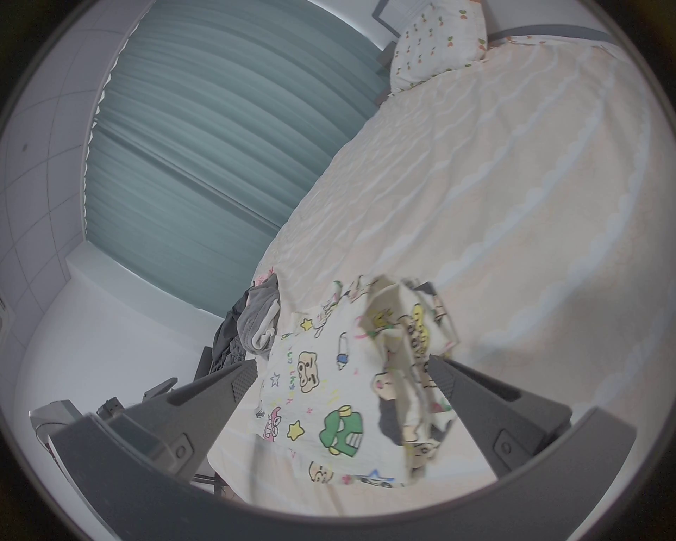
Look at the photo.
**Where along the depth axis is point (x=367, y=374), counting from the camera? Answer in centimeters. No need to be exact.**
about 13 cm

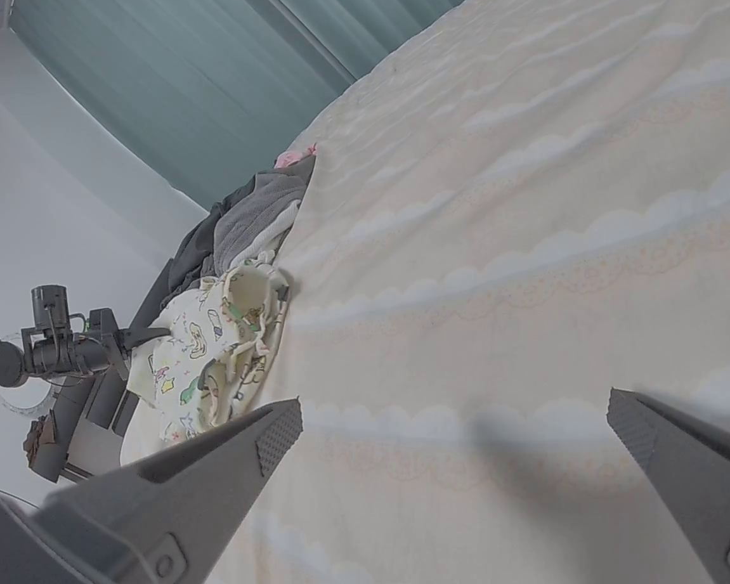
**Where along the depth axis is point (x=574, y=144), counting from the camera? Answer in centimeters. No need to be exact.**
about 14 cm

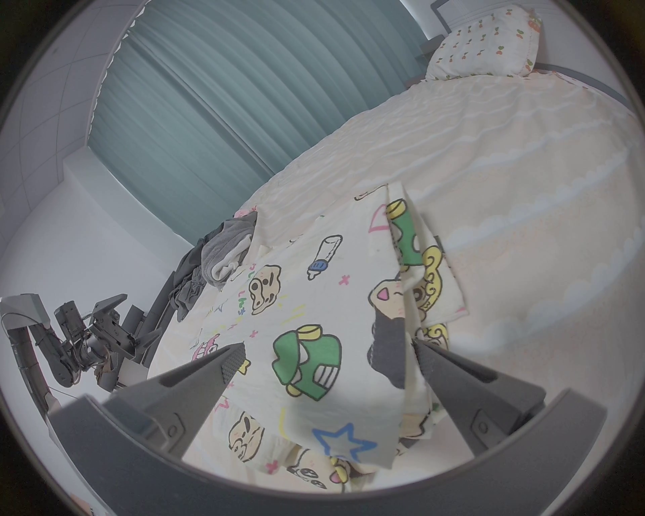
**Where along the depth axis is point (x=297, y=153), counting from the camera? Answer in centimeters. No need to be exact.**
about 134 cm

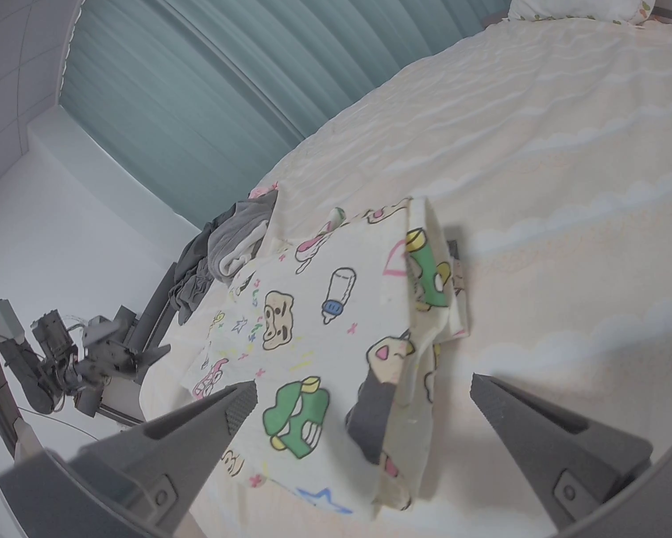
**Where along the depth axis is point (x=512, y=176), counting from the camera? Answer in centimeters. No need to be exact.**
about 14 cm

